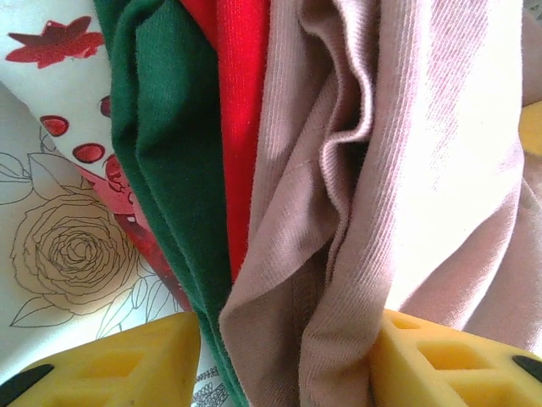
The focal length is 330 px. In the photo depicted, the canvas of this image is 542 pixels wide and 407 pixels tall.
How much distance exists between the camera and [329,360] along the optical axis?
2.64 inches

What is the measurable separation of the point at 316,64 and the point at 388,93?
0.016 meters

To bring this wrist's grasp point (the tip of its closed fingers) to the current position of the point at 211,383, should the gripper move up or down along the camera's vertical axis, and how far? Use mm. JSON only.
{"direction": "down", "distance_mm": 40}

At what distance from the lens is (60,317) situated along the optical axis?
10.4 centimetres

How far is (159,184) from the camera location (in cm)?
7.8

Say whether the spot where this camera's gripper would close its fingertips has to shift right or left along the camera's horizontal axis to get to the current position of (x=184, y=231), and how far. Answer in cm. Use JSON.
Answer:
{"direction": "left", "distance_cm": 2.4}

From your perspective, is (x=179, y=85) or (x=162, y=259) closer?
(x=179, y=85)

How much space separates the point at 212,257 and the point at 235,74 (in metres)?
0.043

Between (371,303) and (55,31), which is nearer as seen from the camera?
(371,303)

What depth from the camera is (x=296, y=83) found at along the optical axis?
0.062m

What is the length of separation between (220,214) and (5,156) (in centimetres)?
7.6

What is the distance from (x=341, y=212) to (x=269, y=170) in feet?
0.053

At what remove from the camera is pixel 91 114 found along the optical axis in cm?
9.2

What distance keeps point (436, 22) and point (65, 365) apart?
0.320ft

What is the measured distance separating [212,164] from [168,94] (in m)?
0.018

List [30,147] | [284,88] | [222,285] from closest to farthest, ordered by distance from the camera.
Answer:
[284,88], [222,285], [30,147]

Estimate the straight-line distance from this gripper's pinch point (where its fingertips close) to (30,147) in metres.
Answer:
0.098

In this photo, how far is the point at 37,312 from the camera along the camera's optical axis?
0.100 meters

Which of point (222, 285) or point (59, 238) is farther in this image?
point (59, 238)

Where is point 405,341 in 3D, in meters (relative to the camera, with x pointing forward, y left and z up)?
(0.071, -0.028, -0.030)

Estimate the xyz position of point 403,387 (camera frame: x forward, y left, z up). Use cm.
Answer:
(6.4, -2.6, -3.6)

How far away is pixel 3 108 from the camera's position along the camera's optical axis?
0.339ft

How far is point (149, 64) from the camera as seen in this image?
7.1cm

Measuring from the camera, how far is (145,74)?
0.071 meters

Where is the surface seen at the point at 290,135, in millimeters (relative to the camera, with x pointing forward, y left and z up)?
(64, -3, 13)

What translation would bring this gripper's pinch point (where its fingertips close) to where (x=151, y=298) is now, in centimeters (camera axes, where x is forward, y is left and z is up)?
(3.1, 4.8, -0.2)

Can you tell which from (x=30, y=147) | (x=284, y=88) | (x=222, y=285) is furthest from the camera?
(x=30, y=147)
